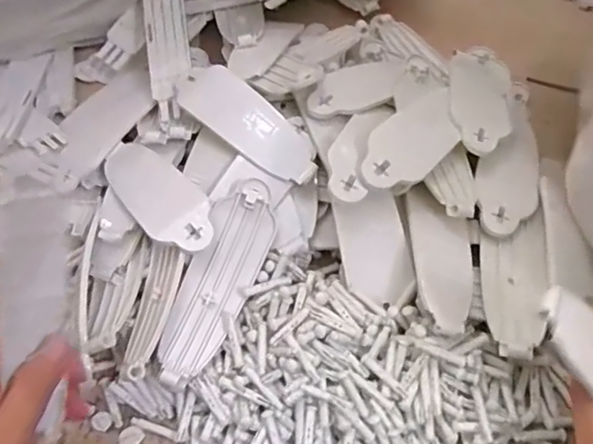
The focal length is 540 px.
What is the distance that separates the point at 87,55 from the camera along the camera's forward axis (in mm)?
625

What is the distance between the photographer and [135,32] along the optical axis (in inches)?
22.93

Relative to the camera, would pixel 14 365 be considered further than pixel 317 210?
No

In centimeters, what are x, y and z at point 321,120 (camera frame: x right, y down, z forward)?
(2.1, -8.7, 46.3)

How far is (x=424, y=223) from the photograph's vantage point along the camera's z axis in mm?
420

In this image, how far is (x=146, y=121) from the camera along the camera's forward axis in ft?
1.677

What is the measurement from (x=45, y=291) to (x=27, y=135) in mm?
268

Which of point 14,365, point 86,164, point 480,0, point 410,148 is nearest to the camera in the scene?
point 14,365

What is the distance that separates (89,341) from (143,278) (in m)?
0.066

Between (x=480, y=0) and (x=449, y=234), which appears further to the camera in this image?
(x=480, y=0)

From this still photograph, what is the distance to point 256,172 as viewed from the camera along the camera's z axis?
433mm

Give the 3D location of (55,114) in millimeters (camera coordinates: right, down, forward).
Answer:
(-252, -112, 566)

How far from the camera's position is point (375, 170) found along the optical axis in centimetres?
40.1

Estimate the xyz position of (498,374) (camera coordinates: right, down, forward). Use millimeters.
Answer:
(144, 109, 385)

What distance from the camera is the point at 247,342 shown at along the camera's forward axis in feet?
1.315

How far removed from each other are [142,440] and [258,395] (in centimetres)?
9.6

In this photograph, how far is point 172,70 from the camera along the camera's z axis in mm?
507

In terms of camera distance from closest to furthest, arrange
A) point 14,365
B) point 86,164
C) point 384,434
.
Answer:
1. point 14,365
2. point 384,434
3. point 86,164

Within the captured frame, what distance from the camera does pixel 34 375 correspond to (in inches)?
11.95

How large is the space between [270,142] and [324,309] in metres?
0.146

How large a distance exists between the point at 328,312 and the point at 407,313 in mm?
59

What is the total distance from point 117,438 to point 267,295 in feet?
0.507

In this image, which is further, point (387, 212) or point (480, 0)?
point (480, 0)
